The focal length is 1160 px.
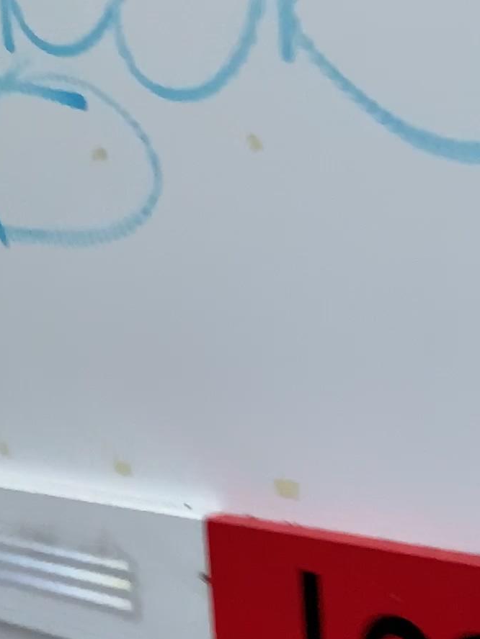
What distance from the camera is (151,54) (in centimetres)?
94

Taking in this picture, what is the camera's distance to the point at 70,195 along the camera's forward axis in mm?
1027

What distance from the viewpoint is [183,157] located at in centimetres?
93

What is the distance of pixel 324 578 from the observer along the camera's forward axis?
0.85m

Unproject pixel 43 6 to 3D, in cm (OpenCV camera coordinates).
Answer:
(-17, -26, 102)

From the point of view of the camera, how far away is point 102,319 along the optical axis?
1.02m

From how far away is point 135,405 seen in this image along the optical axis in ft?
3.28

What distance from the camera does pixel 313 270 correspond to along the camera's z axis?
0.85 meters

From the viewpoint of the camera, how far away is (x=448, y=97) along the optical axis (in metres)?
0.75

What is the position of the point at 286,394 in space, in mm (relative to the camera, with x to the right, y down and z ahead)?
(35, 57, 879)

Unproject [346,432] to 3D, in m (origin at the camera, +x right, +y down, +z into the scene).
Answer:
(0.08, 0.08, 0.85)

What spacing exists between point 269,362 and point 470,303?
0.61 ft

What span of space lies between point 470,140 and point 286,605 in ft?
1.24

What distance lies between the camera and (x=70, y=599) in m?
1.06
